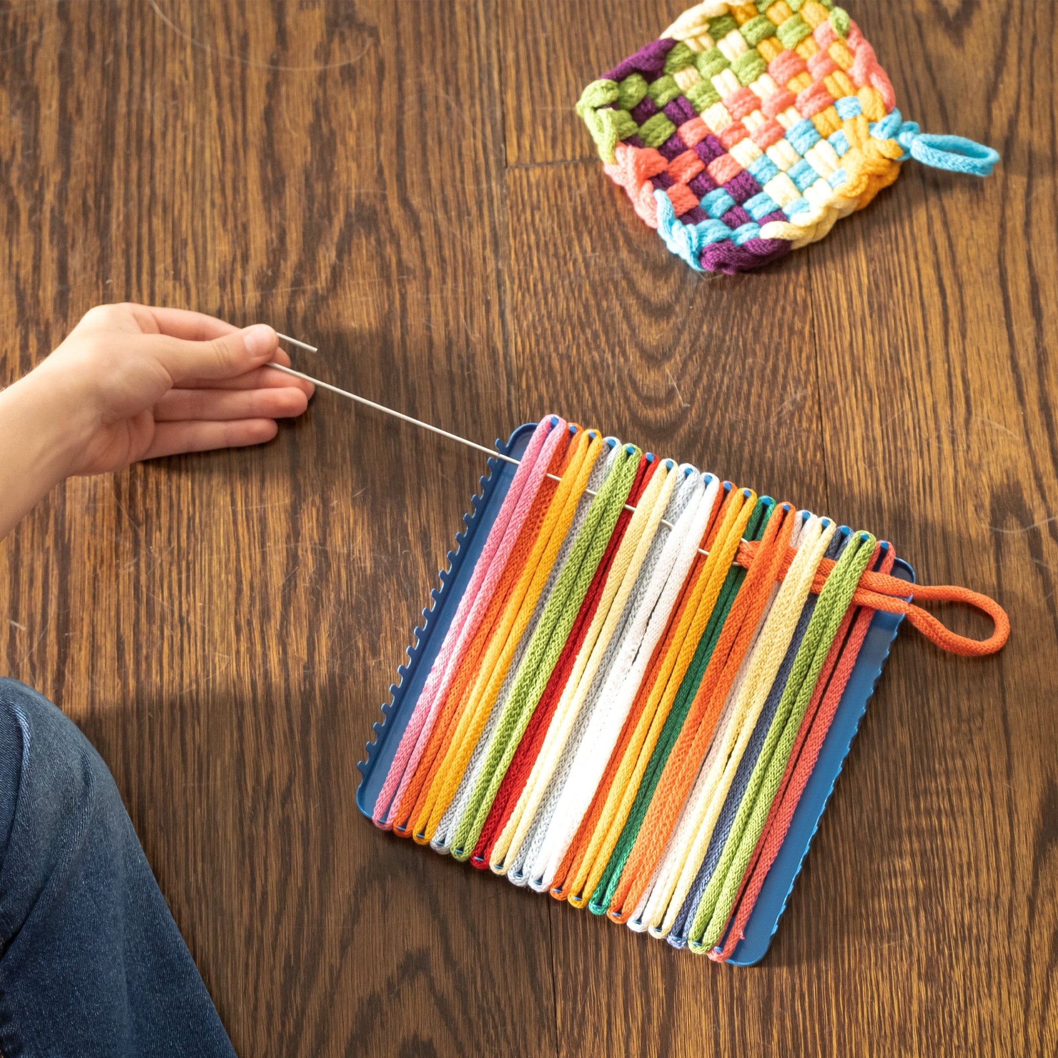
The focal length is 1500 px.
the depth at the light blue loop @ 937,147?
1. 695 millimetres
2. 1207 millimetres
1.
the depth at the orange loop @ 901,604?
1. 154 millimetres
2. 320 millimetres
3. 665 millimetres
3.
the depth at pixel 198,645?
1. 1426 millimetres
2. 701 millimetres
2.
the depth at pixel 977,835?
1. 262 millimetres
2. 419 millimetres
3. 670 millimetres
3.
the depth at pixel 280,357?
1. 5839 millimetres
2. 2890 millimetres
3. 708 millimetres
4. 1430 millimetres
3.
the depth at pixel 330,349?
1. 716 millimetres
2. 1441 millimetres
1.
